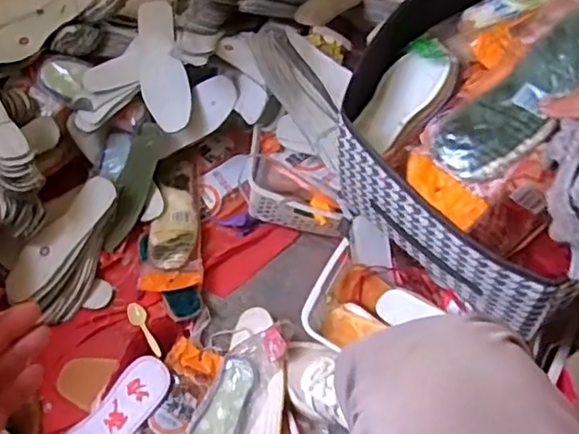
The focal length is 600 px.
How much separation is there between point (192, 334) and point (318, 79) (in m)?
0.41

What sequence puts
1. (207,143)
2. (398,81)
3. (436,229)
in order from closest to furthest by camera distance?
(436,229) < (398,81) < (207,143)

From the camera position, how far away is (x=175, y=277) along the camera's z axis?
34.06 inches

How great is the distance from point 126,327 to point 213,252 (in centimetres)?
17.3

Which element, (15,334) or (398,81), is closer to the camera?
(15,334)

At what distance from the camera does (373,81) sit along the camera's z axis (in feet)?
2.40

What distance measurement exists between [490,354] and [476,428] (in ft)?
0.14

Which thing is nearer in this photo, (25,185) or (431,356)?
(431,356)

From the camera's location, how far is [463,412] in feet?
1.14

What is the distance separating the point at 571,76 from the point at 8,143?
0.68 meters

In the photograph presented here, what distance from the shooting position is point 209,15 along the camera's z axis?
36.03 inches

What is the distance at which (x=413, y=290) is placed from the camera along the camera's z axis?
81.6 cm

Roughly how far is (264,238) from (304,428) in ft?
0.94

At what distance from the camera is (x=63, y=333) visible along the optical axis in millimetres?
870

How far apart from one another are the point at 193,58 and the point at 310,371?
452mm

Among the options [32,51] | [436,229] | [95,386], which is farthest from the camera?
[32,51]

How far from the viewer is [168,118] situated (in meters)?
0.89

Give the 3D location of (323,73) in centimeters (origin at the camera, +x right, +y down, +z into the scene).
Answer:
(4.6, -20.4, 86.8)

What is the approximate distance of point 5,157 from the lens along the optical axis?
791 millimetres

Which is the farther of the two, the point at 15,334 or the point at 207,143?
the point at 207,143

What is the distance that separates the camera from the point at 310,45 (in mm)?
891

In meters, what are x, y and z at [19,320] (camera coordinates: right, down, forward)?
(-0.151, 0.058, 0.326)

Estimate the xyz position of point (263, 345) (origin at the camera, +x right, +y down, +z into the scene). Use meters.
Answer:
(-0.035, 0.168, 0.789)
